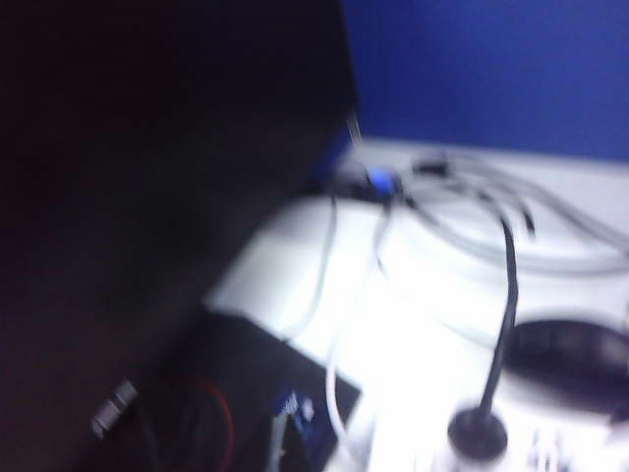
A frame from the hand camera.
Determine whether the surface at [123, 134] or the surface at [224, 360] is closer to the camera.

The surface at [123, 134].

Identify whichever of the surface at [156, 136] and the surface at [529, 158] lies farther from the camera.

The surface at [529, 158].

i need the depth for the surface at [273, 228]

Approximately 53.8 cm.

